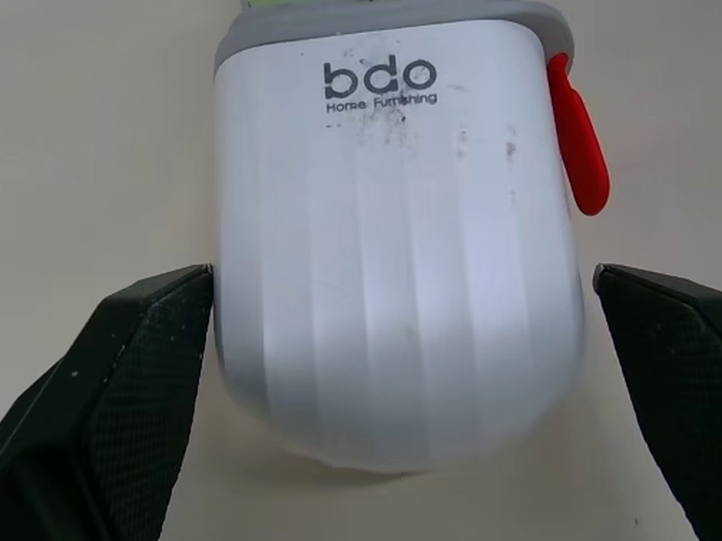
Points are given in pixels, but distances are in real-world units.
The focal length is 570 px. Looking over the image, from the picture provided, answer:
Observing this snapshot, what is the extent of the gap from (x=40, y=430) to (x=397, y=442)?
4.7cm

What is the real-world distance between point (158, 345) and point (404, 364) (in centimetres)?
3.4

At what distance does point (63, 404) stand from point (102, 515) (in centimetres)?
1.4

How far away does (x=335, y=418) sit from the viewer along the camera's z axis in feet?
0.271

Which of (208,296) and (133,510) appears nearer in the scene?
(133,510)

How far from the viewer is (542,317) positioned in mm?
81

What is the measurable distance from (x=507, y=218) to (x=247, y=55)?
0.053 m

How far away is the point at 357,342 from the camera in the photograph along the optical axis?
8.2cm

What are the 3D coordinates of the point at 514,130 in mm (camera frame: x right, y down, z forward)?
(24, -22, 87)

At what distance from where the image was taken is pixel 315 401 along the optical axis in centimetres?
8.2

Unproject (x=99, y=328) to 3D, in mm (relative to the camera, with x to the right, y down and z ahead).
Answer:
(-33, 7, 71)

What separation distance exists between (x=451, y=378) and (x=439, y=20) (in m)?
0.058

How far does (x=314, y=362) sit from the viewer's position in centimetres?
8.4

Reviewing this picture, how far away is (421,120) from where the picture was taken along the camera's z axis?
8.7 cm

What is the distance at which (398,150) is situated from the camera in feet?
0.282

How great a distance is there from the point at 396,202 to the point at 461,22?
0.035 metres

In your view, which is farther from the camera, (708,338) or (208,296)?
(208,296)

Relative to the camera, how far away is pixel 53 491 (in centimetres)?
5.8

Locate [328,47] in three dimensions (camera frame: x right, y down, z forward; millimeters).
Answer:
(-5, -37, 93)

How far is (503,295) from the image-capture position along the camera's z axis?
80 millimetres
